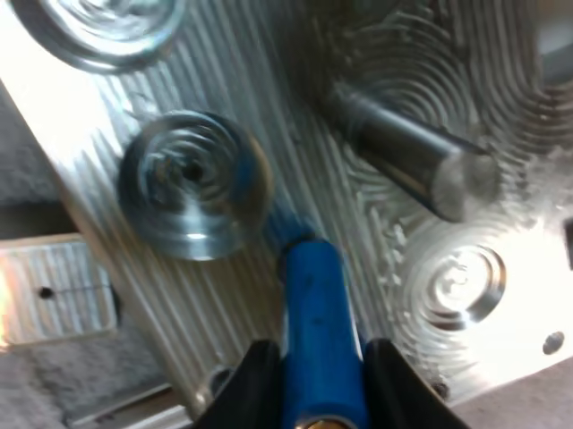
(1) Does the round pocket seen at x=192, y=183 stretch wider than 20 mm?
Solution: yes
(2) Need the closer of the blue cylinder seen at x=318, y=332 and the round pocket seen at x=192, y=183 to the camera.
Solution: blue cylinder
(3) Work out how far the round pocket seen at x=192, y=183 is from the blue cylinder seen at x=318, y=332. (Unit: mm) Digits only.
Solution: 65
